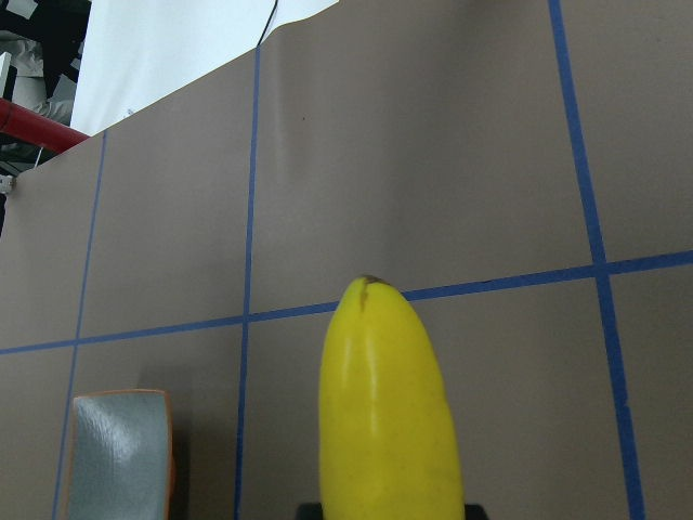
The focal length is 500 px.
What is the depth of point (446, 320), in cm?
46.7
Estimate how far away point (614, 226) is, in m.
0.401
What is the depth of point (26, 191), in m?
1.104
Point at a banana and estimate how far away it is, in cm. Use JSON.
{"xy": [388, 441], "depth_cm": 13.7}
